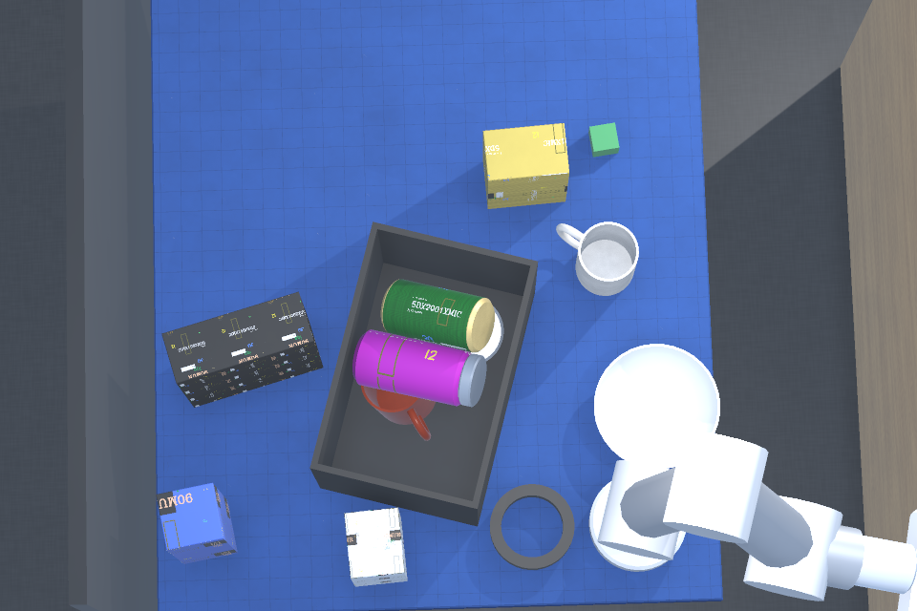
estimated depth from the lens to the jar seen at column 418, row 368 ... 3.4 m.
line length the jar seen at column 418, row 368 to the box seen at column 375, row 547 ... 0.2 m.
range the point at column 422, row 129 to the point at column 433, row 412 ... 0.4 m.
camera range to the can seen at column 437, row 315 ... 3.4 m.
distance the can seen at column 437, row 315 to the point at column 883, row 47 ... 1.0 m.
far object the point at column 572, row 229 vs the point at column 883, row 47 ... The point at column 883, row 47.
